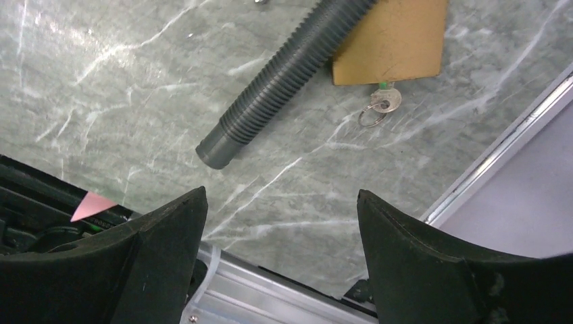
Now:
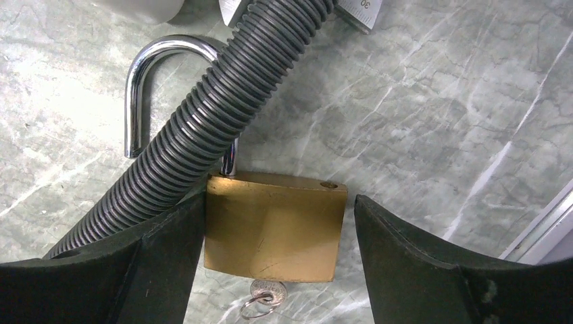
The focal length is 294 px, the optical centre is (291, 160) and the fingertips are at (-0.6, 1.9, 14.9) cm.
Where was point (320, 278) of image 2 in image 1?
[430, 73]
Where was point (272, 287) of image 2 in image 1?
[389, 95]
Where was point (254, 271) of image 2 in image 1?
[378, 75]
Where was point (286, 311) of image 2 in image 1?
[387, 124]
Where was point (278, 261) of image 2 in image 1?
[397, 62]
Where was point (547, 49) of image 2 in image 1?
out of view
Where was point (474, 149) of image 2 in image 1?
out of view
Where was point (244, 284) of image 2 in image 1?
[356, 100]
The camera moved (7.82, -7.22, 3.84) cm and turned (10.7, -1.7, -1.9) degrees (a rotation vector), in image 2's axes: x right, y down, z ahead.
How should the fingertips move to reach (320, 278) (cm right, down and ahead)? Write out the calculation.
In image 1: (430, 73)
Lens distortion: small
Without the rotation = (430, 73) rotated by (-10.7, 1.7, 1.9) degrees = (438, 134)
Parallax in y = 134 − 278 = -144 px
Pixels from centre = 134 − 160 = -26 px
Depth = (focal length × move down − pixels from centre × move ahead) / parallax = (294 × (-7.22) − (-26) × 3.84) / (-144) = (-2122.68 − (-99.84)) / (-144) = -2022.84 / (-144) = 14.0 cm
Right of the camera = (x − centre x) × depth / focal length = (320 − 291) × 14.0 / 294 = 1.4 cm
Down from the camera = (y − centre y) × depth / focal length = (278 − 160) × 14.0 / 294 = 5.6 cm
Offset = (right, down, depth) − fingertips = (1.4, 5.6, 14.0) − (-0.6, 1.9, 14.9) = (2.0, 3.7, -0.9) cm
If I closed now, would that point be between the fingertips? maybe
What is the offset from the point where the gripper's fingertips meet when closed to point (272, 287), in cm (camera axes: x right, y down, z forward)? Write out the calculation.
In image 1: (389, 95)
Lens distortion: small
Without the rotation = (389, 95) rotated by (-10.7, 1.7, 1.9) degrees = (398, 154)
Parallax in y = 154 − 287 = -133 px
Pixels from centre = 154 − 160 = -6 px
Depth = (focal length × move down − pixels from centre × move ahead) / parallax = (294 × (-7.22) − (-6) × 3.84) / (-133) = (-2122.68 − (-23.04)) / (-133) = -2099.64 / (-133) = 15.8 cm
Right of the camera = (x − centre x) × depth / focal length = (272 − 291) × 15.8 / 294 = -1.0 cm
Down from the camera = (y − centre y) × depth / focal length = (287 − 160) × 15.8 / 294 = 6.8 cm
Offset = (right, down, depth) − fingertips = (-1.0, 6.8, 15.8) − (-0.6, 1.9, 14.9) = (-0.4, 4.9, 0.9) cm
If I closed now, would that point be between the fingertips? no
